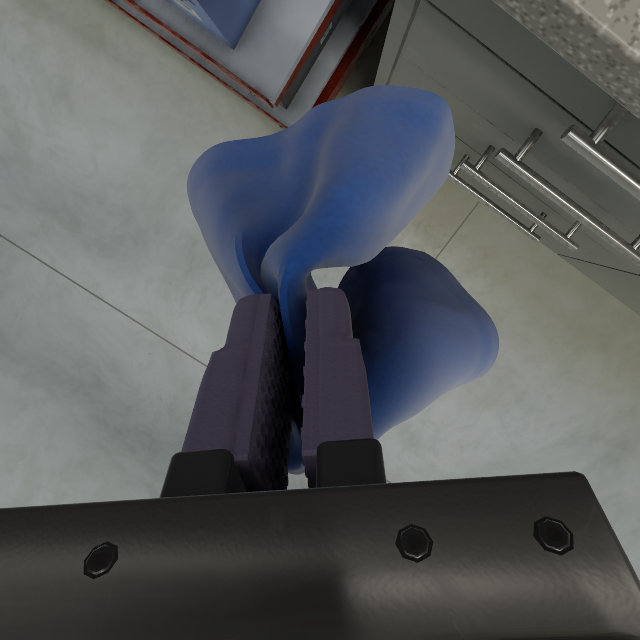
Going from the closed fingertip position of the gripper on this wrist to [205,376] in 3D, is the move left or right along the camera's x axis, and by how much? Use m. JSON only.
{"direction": "left", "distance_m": 0.019}

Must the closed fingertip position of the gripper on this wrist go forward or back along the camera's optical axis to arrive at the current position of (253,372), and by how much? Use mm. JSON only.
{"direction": "back", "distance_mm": 35}

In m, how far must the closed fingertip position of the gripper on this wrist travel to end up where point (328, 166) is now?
0.057

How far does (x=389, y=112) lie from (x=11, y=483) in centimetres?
169.4

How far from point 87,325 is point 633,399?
1.526m

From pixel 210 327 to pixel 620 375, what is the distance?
112.3 centimetres

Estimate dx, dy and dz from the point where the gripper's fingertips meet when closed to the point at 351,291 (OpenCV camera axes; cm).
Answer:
(2.3, -2.1, 9.7)

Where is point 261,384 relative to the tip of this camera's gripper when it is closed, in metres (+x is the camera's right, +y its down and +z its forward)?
(-0.007, 0.008, -0.036)

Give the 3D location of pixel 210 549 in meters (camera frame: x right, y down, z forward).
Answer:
(-0.015, 0.032, 0.060)

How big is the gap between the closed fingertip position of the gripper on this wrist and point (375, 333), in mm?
45

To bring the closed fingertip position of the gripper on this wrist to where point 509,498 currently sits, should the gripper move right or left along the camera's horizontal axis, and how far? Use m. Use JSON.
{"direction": "right", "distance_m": 0.032}

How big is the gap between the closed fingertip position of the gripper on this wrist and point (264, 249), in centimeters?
3.5

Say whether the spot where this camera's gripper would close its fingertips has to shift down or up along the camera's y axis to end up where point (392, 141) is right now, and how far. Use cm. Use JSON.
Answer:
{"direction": "up", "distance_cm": 6.6}

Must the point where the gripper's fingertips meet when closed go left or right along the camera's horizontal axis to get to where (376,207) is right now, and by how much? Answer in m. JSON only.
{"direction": "right", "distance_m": 0.024}

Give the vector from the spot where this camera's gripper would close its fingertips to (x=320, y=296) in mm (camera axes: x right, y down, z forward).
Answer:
(6, -12, -17)

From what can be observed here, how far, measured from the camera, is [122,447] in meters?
1.326

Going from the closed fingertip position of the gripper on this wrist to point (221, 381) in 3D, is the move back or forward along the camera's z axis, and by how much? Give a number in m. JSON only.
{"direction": "back", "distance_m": 0.037}

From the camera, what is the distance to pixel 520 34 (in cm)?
31.5

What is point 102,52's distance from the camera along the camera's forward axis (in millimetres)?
1038

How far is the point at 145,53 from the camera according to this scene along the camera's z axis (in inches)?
40.69
